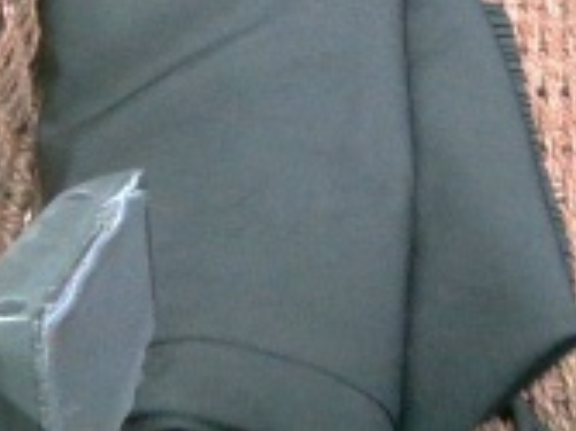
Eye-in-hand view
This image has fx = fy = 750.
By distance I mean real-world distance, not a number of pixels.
Can you estimate how far the spot at pixel <370, 332> is from the spot at pixel <353, 329>? -> 0.004m
Can you estimate how far the spot at pixel <536, 56> is from the spot at pixel <536, 118>? -> 0.034m
Can you estimate how far the spot at pixel <322, 122> is from the spot at pixel <339, 115>? -> 0.005m
From this vantage point, how far off is the spot at pixel <536, 118>? -> 0.308m
How far into the scene is the spot at pixel <536, 56>, counting from the camera? -> 0.323m
